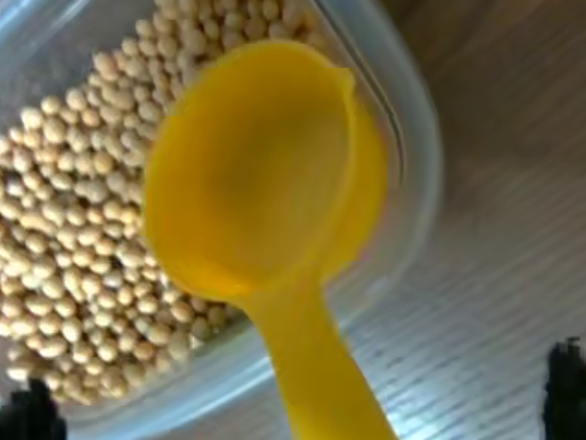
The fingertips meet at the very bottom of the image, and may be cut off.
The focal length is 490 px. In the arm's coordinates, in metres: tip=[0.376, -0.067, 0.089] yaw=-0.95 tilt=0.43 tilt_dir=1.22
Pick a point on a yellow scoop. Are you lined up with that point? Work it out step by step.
Yellow scoop: at (265, 196)
Where the gripper would land: (302, 390)
Offset right in the picture ≈ -0.017 m
Offset up in the picture ≈ 0.044 m
Picture right, in the arm's axes = (cos(yaw), sin(yaw)) = (cos(-0.95), sin(-0.95)) = (0.582, -0.813)
Picture up, in the arm's axes = (-sin(yaw), cos(yaw)) = (0.813, 0.582)
Move = offset right * picture right + offset up * picture up = -0.017 * (0.582, -0.813) + 0.044 * (0.813, 0.582) = (0.026, 0.039) m
New position = tip + move = (0.376, -0.067) + (0.026, 0.039) = (0.402, -0.028) m
Length of the move = sqrt(0.026^2 + 0.039^2) = 0.047 m
Lined up (within 0.02 m)? 0.047 >= 0.02, so no
